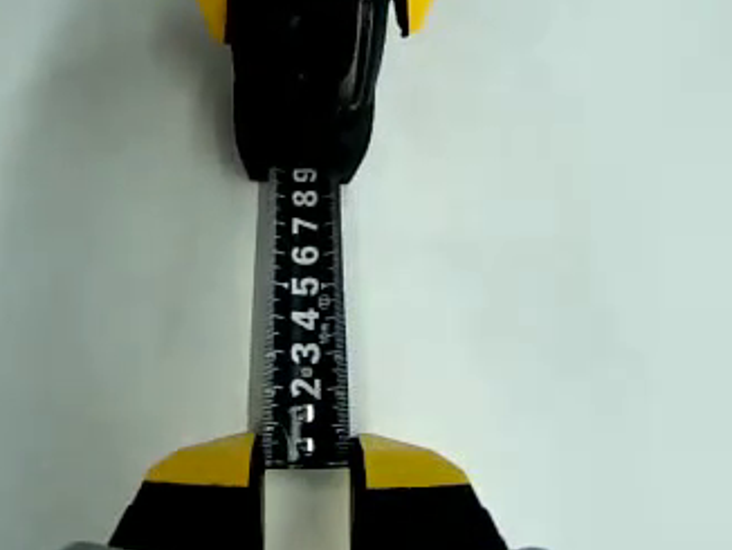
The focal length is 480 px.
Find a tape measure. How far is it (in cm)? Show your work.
Pixel: (306, 333)
Edge pixels: (266, 318), (344, 318)
Size in the image = 344 − 266 = 78 px
Actual size ≈ 2.2 cm
Distance from the camera = focal length × actual size ÷ size in the image = 480 × 2.2 ÷ 78 = 13.5 cm
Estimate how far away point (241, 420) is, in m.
0.13
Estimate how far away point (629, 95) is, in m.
0.20
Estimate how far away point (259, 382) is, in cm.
13.2
